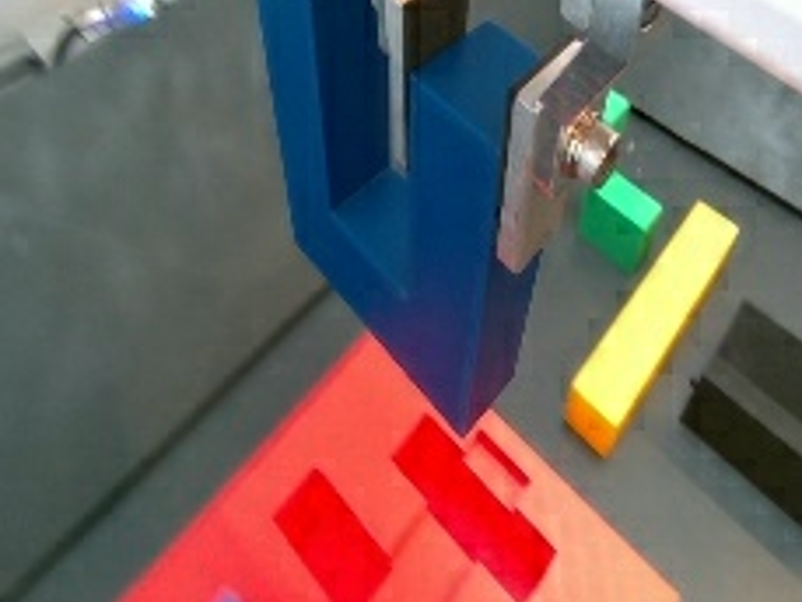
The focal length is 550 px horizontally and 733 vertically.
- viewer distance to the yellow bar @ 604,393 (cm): 38.8
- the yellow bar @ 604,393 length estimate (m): 0.203
